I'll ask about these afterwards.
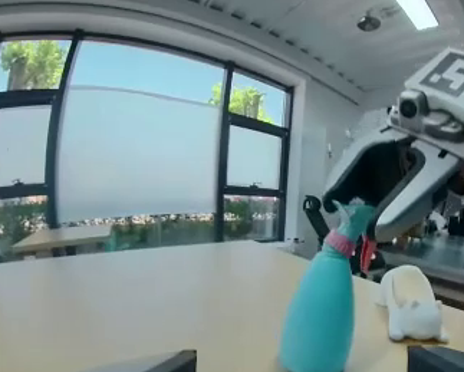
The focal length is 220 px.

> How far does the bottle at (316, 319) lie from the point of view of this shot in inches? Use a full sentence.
From the viewpoint of this photo, the bottle at (316, 319) is 6.5 inches away.
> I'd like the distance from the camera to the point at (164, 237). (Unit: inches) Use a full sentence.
The estimated depth of the point at (164, 237) from the camera is 97.9 inches.
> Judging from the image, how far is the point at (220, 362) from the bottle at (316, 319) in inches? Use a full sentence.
In the real scene, the point at (220, 362) and the bottle at (316, 319) are separated by 5.7 inches, point to point.
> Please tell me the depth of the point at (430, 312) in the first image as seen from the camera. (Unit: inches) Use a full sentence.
Measured from the camera, the point at (430, 312) in the first image is 6.8 inches away.
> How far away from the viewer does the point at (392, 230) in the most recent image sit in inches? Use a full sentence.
From where the picture was taken, the point at (392, 230) in the most recent image is about 4.7 inches away.
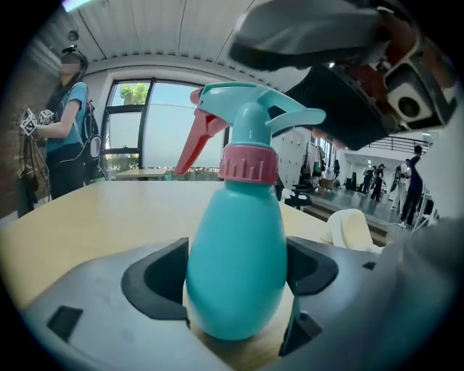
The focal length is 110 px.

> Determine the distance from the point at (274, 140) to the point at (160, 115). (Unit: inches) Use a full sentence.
The distance separating the point at (274, 140) and the point at (160, 115) is roughly 96.9 inches.
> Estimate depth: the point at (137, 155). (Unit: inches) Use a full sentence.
In camera coordinates, the point at (137, 155) has a depth of 66.6 inches.
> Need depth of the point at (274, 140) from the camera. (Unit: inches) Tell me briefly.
The point at (274, 140) is at a depth of 86.2 inches.
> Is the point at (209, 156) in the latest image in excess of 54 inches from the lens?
Yep
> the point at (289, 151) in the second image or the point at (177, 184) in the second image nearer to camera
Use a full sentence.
Between the point at (177, 184) in the second image and the point at (289, 151) in the second image, the nearer to the camera turns out to be the point at (177, 184) in the second image.
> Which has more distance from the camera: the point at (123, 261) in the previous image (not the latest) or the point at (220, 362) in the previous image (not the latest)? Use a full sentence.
Out of the point at (220, 362) in the previous image (not the latest) and the point at (123, 261) in the previous image (not the latest), the one further from the camera is the point at (123, 261) in the previous image (not the latest).
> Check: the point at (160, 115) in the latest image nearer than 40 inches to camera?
Nope
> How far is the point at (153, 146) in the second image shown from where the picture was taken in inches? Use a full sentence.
The estimated depth of the point at (153, 146) in the second image shown from the camera is 72.0 inches.
